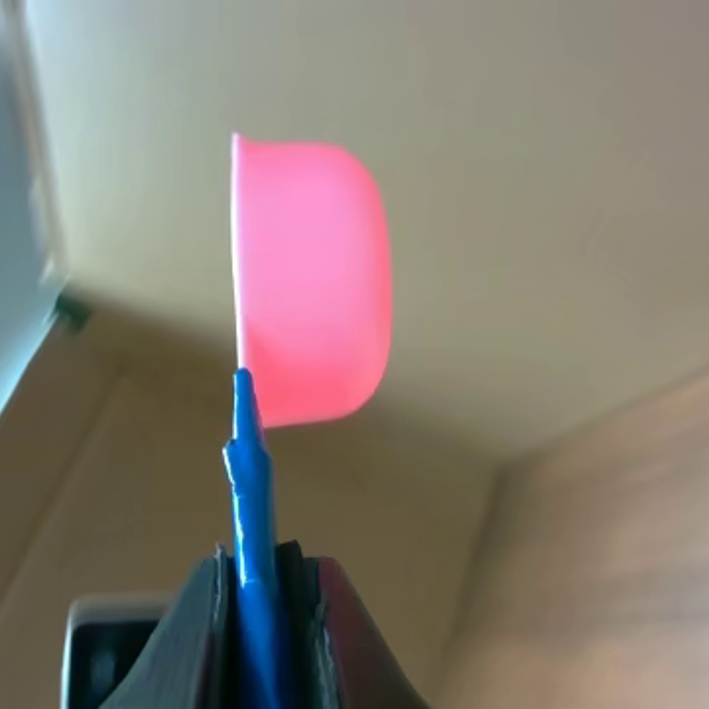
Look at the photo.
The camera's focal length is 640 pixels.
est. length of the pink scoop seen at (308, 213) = 60 millimeters
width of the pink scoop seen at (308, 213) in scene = 33 millimeters
